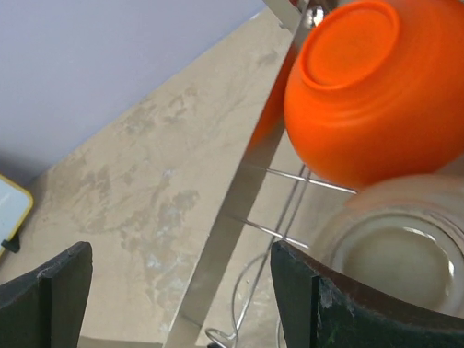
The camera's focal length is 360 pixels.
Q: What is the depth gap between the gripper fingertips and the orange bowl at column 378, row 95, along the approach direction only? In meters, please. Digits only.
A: 0.06
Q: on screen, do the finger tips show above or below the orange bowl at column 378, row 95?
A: below
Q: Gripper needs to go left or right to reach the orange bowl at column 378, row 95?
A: right
